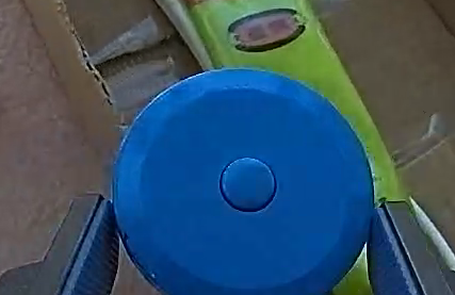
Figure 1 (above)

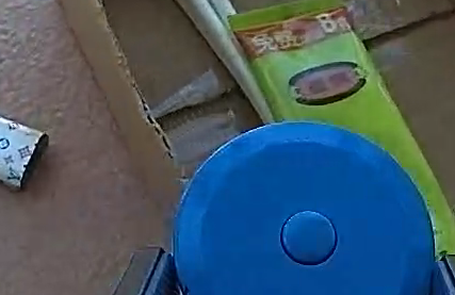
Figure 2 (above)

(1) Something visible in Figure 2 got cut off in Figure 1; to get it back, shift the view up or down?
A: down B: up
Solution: B
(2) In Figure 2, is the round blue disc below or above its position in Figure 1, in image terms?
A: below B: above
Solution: A
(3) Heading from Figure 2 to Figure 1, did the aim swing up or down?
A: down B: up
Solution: A
